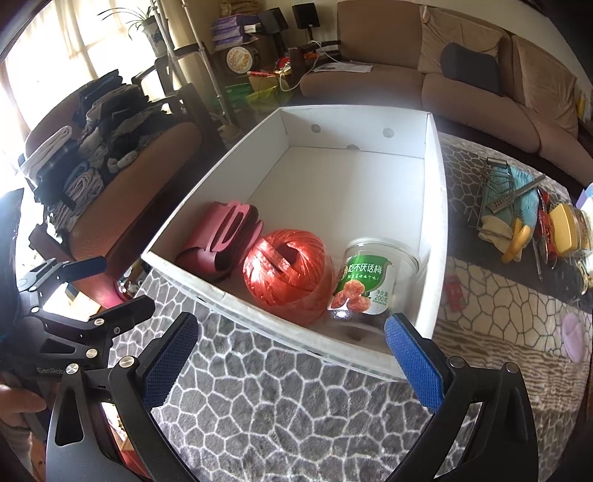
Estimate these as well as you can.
deeper object, the spot at pixel 209,136 vs the spot at pixel 199,294: The spot at pixel 209,136
closer: the spot at pixel 299,159 or the spot at pixel 261,367: The spot at pixel 261,367
the spot at pixel 183,244 distance from lens: 0.293 m
estimated depth of the spot at pixel 262,369: 0.232 m
